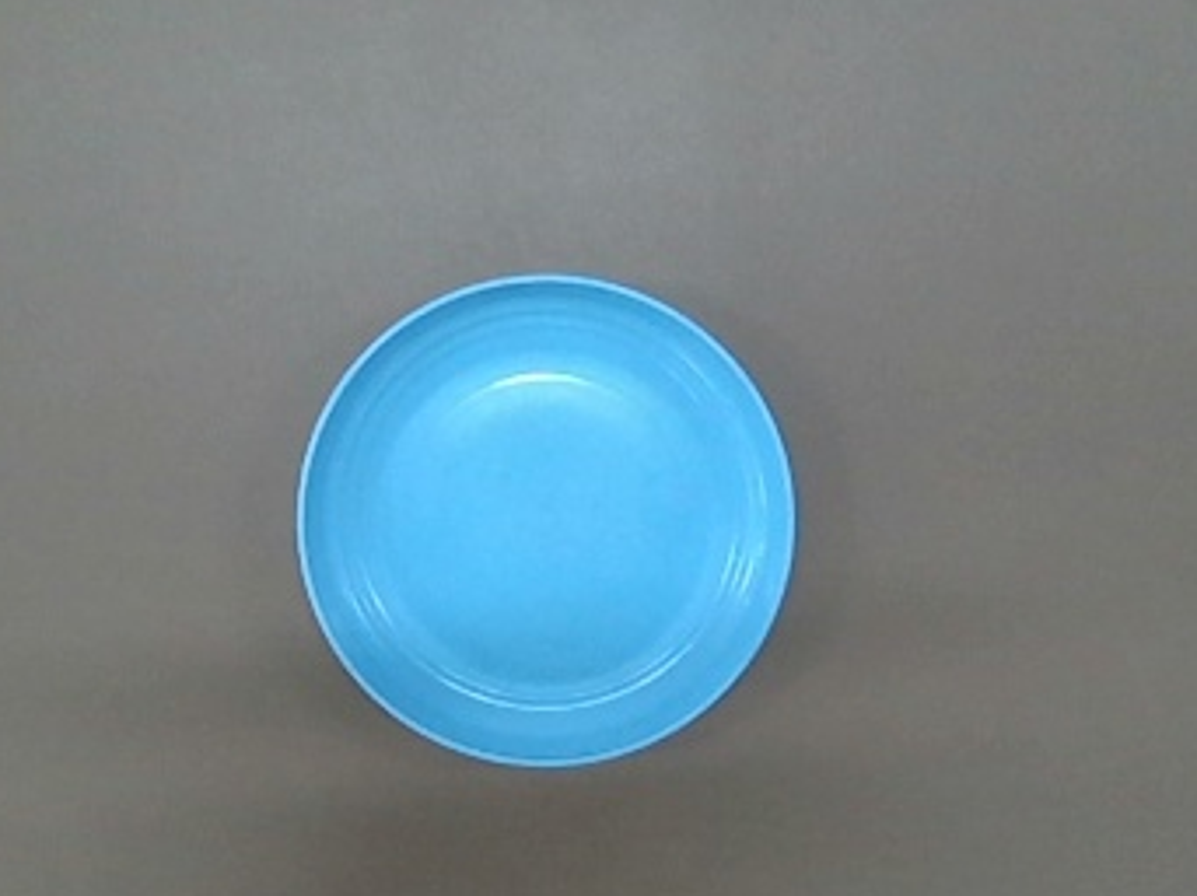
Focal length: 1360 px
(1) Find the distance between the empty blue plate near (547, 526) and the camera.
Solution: 56 centimetres.
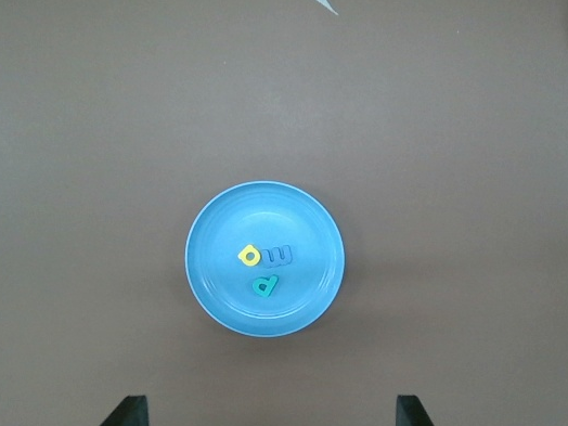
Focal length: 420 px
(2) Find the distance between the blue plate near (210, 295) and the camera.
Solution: 54 centimetres.
